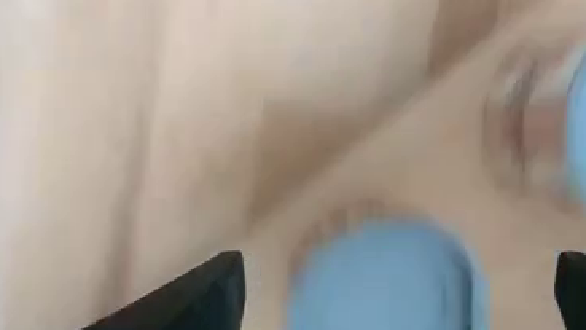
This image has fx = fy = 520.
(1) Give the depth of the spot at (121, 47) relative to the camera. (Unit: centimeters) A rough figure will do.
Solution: Estimated at 22 cm.
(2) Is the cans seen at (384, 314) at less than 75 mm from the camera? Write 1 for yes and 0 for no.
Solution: 0
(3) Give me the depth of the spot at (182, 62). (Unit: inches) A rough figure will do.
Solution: 9 in from the camera.
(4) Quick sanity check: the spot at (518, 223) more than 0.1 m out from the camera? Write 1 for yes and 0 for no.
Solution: 1
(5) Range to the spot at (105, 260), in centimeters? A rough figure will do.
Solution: It's 23 cm away.
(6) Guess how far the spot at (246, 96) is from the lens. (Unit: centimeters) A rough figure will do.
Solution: Its depth is about 23 cm.
